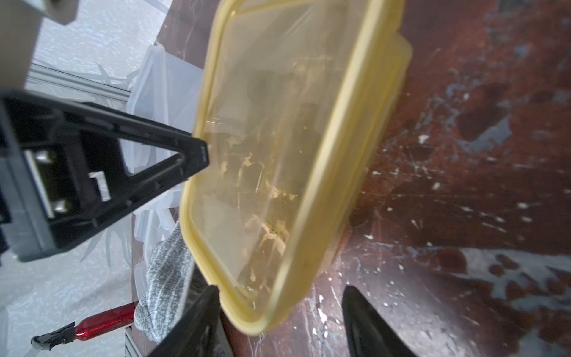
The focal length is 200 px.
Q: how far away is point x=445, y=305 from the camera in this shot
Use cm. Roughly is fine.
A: ~10 cm
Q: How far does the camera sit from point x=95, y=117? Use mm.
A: ~89 mm
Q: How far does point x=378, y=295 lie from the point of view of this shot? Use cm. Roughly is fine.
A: ~12 cm
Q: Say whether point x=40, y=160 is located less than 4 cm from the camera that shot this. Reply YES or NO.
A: NO
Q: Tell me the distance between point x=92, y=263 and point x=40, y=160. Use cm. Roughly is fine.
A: ~74 cm
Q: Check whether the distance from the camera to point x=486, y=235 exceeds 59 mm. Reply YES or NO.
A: YES
